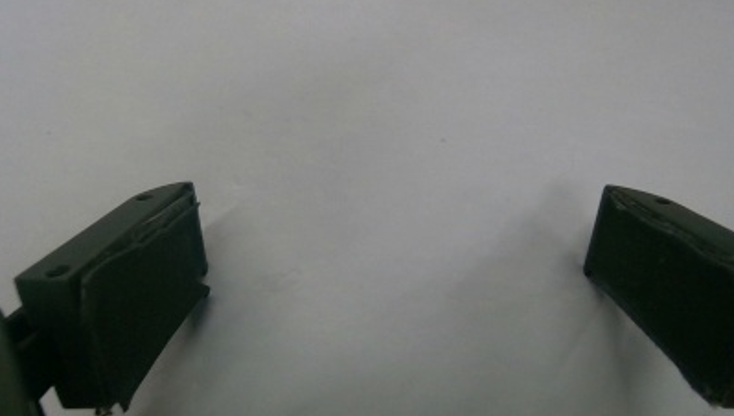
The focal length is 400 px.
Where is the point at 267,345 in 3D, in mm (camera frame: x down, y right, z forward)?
(42, -30, 121)

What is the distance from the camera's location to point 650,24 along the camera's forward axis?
0.159 metres

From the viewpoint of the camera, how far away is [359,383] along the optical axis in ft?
0.394

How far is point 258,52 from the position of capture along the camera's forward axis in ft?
0.499

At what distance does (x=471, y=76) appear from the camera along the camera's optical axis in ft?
0.495

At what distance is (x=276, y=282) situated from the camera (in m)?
0.128

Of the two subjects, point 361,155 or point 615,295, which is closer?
point 615,295

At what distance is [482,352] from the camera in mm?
123

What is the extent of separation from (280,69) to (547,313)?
0.127 m

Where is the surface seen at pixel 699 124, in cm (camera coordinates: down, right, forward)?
(-3.1, 12.4, 14.6)

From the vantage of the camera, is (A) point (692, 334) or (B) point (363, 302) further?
(B) point (363, 302)

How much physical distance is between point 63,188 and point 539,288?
164mm

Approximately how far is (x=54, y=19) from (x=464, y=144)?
0.165 metres

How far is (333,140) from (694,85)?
0.457 feet

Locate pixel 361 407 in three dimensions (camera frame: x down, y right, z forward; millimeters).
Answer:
(60, -2, 118)

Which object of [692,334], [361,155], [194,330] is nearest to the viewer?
[692,334]

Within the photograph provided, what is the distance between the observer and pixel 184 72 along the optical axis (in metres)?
0.149

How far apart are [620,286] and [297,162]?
0.334 feet

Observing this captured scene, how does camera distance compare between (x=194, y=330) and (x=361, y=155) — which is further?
(x=361, y=155)

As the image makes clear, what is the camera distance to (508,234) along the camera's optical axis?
13.4 centimetres

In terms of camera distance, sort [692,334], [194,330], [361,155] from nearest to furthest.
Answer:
[692,334] < [194,330] < [361,155]

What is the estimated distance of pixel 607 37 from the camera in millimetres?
157

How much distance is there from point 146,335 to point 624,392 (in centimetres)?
13.3
